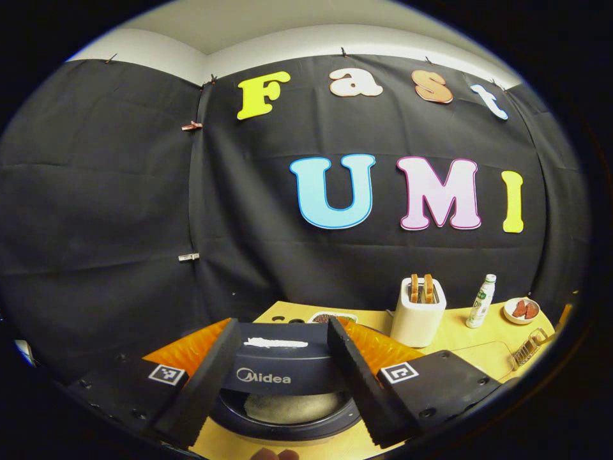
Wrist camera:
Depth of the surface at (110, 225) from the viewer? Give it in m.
0.474 m.
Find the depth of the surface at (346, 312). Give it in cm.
73.1 cm.
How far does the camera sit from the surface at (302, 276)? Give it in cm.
81.6 cm.
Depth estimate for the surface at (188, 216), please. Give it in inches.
33.8 in.
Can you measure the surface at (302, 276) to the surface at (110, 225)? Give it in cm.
80.1 cm.
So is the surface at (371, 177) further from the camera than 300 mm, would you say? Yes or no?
Yes.
